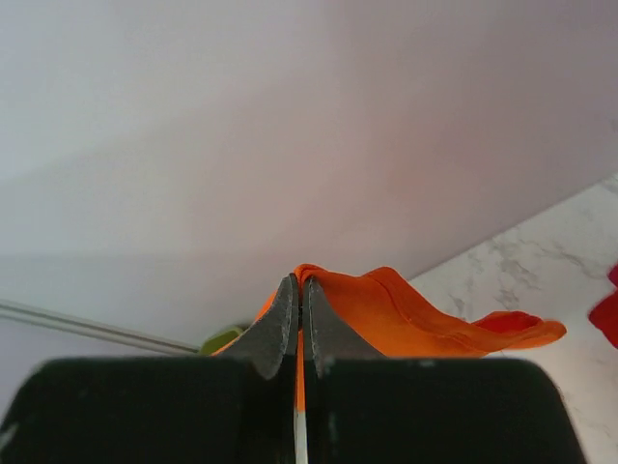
Q: Estimate how far from the lens point (281, 95) is.
A: 0.397m
Q: Is it point (36, 319) or point (520, 276) that's closer to the camera?
A: point (520, 276)
Q: Tell me the distance between the camera and point (612, 234).
A: 0.462m
